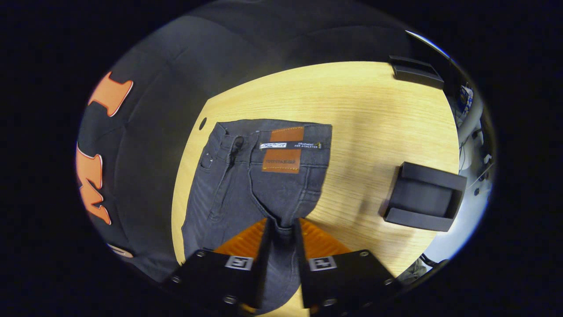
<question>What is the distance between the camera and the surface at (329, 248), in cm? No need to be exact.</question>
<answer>About 8 centimetres</answer>
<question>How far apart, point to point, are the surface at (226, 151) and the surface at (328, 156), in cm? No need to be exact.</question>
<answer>About 19 centimetres</answer>
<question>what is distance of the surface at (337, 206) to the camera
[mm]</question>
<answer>About 123 millimetres</answer>
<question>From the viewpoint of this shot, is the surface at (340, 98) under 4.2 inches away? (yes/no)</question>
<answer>No</answer>
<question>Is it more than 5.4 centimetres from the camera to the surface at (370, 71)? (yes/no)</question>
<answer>Yes</answer>
